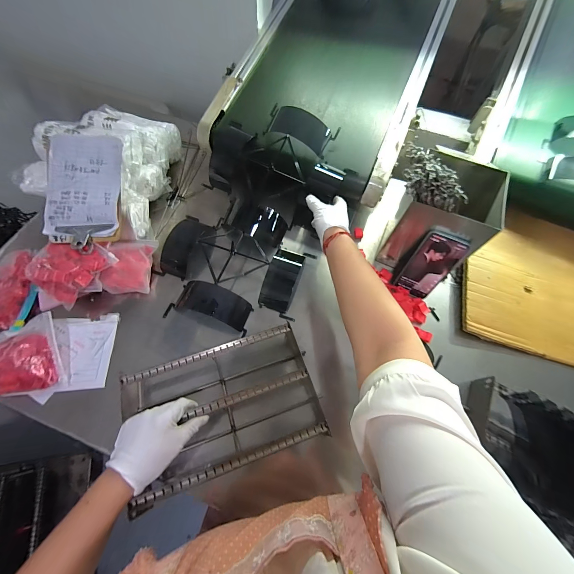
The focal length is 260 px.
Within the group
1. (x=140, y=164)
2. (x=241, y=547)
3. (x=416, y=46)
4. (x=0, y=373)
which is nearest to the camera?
(x=241, y=547)

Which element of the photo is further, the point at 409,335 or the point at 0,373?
the point at 0,373

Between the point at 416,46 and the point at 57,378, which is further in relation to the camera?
the point at 416,46

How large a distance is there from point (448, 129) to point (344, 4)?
474 mm

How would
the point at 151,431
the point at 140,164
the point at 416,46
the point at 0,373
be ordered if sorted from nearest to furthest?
the point at 151,431 → the point at 0,373 → the point at 140,164 → the point at 416,46

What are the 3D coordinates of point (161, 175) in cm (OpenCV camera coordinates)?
(-32.1, -28.5, 66.5)

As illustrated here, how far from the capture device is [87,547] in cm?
30.0

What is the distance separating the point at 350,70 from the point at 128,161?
620 mm

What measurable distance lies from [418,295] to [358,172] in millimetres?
312

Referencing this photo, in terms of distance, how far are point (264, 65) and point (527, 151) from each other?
0.705 m

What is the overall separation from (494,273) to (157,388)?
0.774 m

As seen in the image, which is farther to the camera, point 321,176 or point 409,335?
point 321,176

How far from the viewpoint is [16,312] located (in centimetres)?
51.3

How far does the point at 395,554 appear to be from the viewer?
17.3cm

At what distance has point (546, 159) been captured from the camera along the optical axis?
2.013ft

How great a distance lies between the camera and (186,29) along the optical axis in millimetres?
1413

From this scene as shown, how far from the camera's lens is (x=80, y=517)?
0.303 m

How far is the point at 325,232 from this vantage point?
46.9 centimetres

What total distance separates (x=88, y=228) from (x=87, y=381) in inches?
11.70

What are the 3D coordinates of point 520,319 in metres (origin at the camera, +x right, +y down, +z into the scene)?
(0.504, 0.070, 0.561)

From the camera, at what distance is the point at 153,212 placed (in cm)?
67.3

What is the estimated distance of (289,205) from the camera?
59.3 cm

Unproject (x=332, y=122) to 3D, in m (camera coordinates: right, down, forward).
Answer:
(0.113, -0.404, 0.638)
